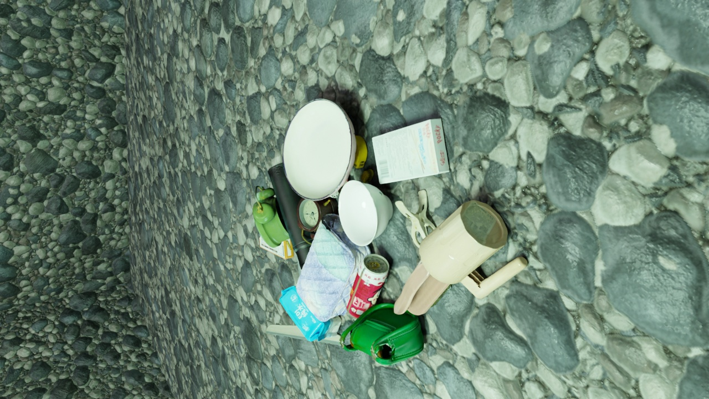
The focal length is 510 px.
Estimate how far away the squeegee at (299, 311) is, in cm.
122.0
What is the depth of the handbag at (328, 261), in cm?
103.3
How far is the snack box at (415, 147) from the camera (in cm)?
83.7
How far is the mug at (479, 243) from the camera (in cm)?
72.4
